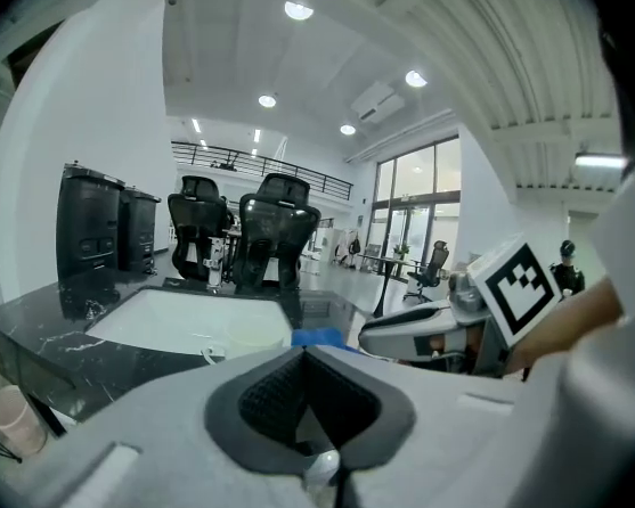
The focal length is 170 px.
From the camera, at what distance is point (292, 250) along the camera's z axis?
3.750 ft

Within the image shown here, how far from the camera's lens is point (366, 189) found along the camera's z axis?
19.916 ft

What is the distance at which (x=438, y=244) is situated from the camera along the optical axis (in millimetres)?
2865

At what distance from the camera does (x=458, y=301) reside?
14.4 cm

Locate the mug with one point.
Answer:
[249,339]

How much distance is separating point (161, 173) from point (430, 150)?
6.847 metres

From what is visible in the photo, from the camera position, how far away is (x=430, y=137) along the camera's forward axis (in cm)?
421.4

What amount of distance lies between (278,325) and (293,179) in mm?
812

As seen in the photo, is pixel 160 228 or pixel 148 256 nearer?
pixel 148 256

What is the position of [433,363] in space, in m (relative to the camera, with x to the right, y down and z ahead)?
(0.120, 0.109, 0.138)

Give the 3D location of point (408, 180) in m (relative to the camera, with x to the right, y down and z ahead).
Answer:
(2.982, -2.411, 5.133)

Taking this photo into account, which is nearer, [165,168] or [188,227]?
[188,227]

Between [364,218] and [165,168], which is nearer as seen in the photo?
[165,168]

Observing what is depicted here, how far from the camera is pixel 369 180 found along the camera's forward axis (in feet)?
19.803

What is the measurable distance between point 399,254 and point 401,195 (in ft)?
13.887

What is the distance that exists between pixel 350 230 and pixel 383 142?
10.053 feet

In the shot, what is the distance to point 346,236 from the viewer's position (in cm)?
596.2

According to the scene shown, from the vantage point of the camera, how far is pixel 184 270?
1138 mm
